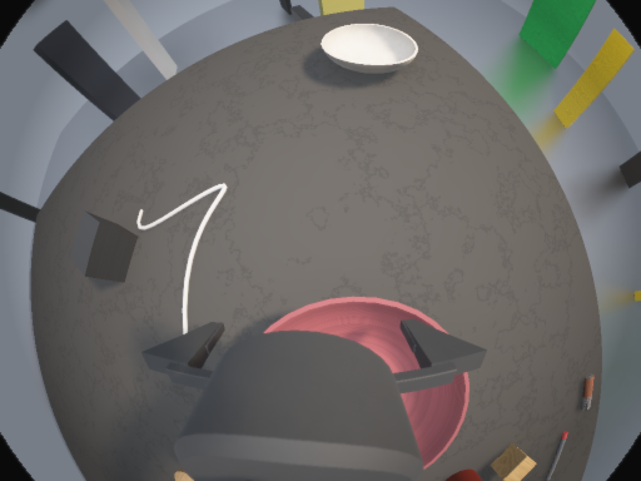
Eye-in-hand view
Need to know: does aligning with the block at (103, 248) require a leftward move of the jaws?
yes

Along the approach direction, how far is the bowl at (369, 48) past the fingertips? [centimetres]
Roughly 17.8 centimetres ahead of the tips.

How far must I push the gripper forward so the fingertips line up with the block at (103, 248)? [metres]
0.050 metres ahead.

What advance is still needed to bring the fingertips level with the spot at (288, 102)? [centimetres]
That'd be 14.6 centimetres.

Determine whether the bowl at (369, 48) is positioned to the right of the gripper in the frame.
yes

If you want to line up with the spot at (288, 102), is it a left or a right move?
The answer is left.

